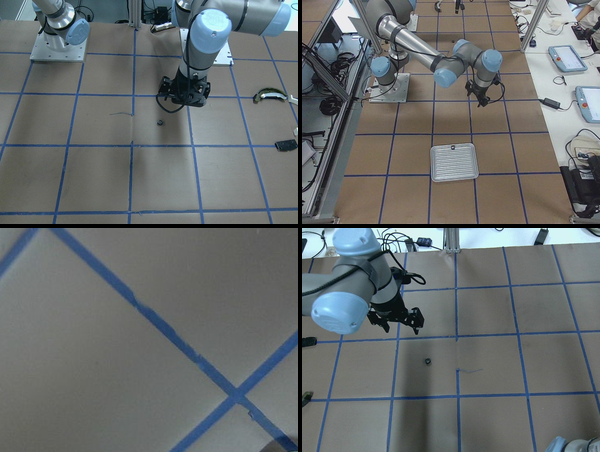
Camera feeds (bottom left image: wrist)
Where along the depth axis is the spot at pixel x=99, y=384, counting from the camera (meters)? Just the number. 0.356
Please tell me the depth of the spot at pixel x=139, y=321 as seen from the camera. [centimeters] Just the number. 34.3
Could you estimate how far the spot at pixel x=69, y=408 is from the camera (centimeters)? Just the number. 36.2
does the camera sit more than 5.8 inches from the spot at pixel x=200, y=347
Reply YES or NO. YES
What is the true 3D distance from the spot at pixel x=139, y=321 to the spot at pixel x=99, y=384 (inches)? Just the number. 2.8
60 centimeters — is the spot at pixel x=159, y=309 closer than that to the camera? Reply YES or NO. YES
